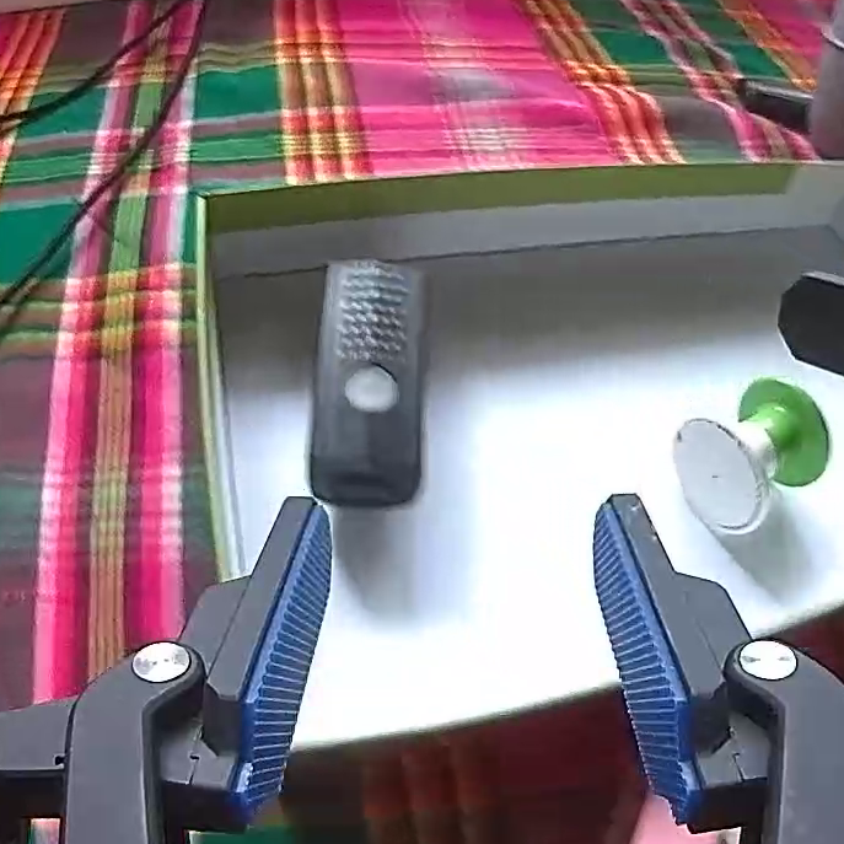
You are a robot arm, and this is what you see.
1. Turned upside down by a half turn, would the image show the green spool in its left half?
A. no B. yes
B
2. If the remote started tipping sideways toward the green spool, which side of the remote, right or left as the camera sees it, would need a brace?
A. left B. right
B
